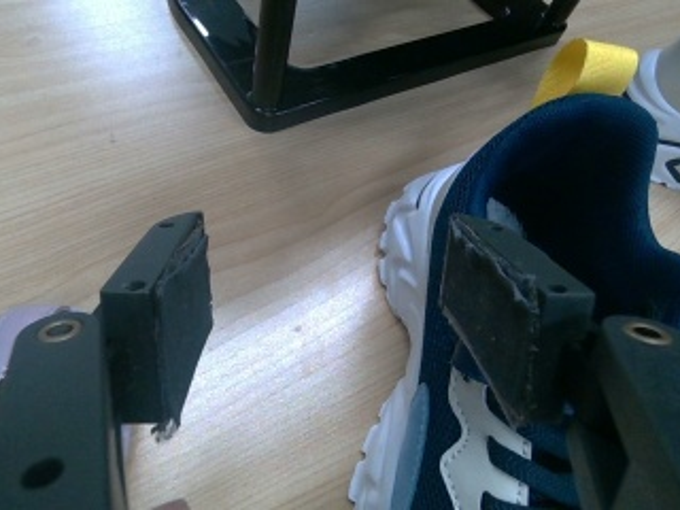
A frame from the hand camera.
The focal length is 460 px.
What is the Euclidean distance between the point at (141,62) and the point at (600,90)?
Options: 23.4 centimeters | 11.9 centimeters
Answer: 23.4 centimeters
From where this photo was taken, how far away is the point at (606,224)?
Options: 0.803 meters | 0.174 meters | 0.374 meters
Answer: 0.174 meters
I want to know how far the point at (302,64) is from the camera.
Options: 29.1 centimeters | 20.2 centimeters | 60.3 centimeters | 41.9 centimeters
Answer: 29.1 centimeters
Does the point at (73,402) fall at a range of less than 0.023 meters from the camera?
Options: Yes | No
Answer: No
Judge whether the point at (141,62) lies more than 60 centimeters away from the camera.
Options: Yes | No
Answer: No
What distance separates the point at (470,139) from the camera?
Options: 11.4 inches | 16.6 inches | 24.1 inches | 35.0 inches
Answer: 11.4 inches
